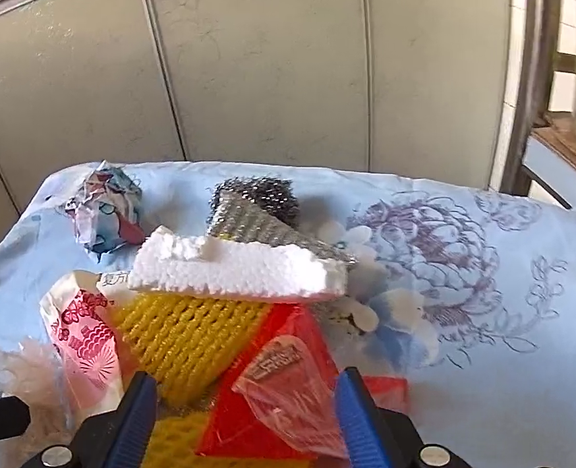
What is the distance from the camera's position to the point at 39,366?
169 mm

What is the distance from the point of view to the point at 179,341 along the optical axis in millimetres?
186

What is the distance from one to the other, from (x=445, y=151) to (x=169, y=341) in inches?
36.47

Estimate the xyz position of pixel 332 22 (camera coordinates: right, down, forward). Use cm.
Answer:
(9.4, -40.8, 70.6)

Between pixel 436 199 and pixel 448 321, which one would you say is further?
pixel 436 199

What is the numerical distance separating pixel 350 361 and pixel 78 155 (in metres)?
0.727

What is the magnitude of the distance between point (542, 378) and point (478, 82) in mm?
855

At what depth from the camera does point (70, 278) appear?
0.184 m

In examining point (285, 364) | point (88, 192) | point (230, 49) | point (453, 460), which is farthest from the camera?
point (230, 49)

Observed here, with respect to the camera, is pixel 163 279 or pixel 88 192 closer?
pixel 163 279

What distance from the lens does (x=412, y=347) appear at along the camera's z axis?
0.217 metres

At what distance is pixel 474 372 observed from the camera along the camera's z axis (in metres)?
0.199

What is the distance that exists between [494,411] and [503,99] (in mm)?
947

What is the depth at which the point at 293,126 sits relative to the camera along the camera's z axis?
2.698 feet

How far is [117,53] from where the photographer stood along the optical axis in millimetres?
640

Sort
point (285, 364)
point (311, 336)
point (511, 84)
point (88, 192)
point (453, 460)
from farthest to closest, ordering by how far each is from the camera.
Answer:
point (511, 84) → point (88, 192) → point (311, 336) → point (285, 364) → point (453, 460)

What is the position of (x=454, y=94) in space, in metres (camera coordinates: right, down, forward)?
(0.393, -0.330, 0.856)

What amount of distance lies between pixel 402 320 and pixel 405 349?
0.070 feet

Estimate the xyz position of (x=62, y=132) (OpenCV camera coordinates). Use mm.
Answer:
(-435, -211, 693)

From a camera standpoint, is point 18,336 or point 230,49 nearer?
point 18,336

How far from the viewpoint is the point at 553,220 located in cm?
26.6

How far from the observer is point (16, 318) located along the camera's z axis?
0.248m

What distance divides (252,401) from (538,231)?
246 millimetres
